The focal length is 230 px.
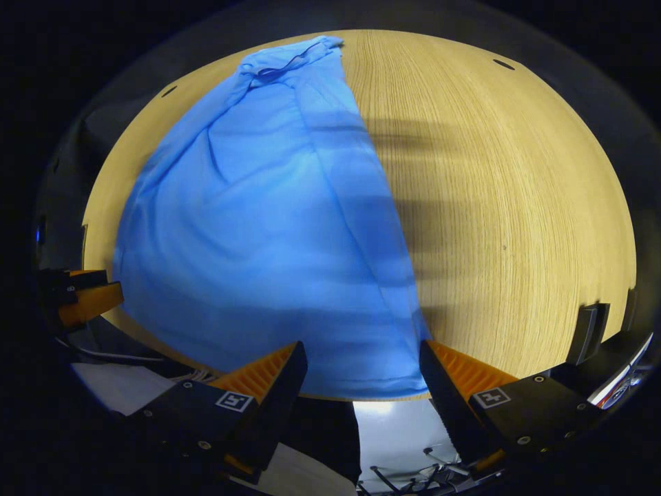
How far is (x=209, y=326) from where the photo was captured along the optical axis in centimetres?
16.0

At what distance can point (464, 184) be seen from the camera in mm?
146

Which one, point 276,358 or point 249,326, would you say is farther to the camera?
point 249,326

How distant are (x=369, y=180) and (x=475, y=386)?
161 millimetres

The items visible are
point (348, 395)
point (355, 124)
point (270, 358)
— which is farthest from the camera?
point (355, 124)

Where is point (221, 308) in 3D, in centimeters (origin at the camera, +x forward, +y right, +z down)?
(16.1, -9.2, 5.5)

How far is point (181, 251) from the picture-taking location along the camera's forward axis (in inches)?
6.74

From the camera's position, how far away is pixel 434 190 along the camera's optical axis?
14.9 centimetres

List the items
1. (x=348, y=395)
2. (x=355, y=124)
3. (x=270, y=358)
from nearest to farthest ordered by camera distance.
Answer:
(x=270, y=358)
(x=348, y=395)
(x=355, y=124)

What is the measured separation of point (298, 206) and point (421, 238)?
93 millimetres

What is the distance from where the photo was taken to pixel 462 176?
14.7 centimetres

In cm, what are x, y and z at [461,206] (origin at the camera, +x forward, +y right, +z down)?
(14.3, 9.9, -3.7)

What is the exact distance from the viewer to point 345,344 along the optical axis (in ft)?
0.46

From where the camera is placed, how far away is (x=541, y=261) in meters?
0.12

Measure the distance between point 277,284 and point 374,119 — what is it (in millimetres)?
184

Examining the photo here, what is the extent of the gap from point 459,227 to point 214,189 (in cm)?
20.7

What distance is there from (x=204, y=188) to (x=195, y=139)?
3.63 inches

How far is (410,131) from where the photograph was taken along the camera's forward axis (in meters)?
0.16

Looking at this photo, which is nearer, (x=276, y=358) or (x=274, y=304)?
(x=276, y=358)

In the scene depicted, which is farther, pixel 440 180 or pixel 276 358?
pixel 440 180

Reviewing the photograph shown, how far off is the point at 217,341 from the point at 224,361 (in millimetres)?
21

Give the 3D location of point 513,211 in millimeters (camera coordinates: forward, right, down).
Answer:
(134, 151, -36)

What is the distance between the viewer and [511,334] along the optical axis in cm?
11.8
